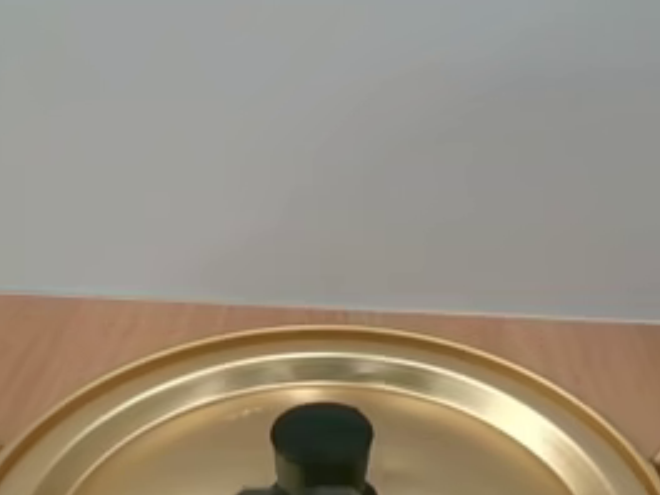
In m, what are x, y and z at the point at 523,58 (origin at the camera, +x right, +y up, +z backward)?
(0.078, 0.076, -0.390)

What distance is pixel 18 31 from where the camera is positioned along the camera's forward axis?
0.40 metres

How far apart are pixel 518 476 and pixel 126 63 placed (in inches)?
9.63

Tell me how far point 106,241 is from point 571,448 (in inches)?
10.24

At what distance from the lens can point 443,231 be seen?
42.9cm

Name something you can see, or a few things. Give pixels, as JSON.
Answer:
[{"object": "knob", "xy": [321, 443]}]

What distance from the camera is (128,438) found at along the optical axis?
0.25 metres

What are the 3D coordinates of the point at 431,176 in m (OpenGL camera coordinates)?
(0.044, 0.030, -0.417)

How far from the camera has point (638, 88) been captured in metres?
0.39

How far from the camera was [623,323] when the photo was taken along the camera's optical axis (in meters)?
0.44

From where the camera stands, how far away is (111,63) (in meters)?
0.40

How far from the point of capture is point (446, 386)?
271 mm

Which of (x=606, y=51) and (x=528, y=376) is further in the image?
(x=606, y=51)

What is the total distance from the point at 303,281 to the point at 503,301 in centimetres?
9.2

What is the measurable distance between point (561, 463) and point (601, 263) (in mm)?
201

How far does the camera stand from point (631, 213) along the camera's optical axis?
0.42 metres
